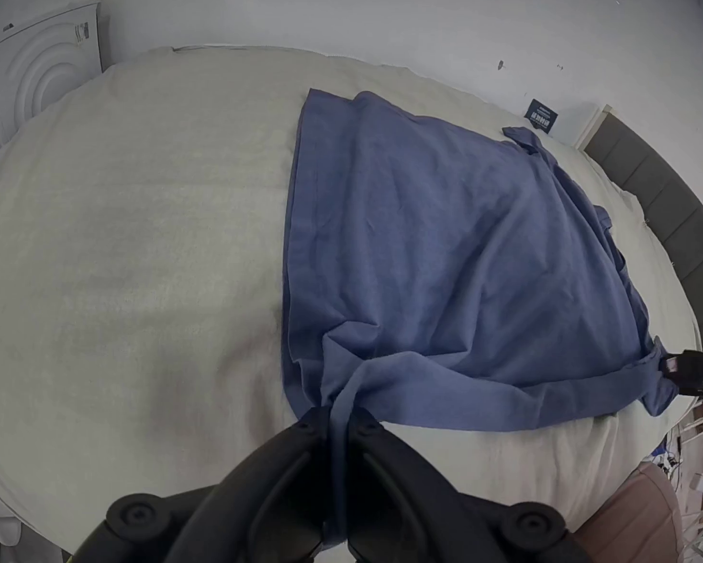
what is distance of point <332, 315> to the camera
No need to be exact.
Point <332, 315> is at a depth of 0.16 meters.
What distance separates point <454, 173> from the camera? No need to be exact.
Measured from the camera, point <454, 173> is 0.30 meters away.
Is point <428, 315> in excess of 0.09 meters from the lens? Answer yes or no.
yes
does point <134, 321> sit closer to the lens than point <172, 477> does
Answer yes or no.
no
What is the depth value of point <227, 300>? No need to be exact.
Seen from the camera, point <227, 300> lies at a depth of 0.15 meters.
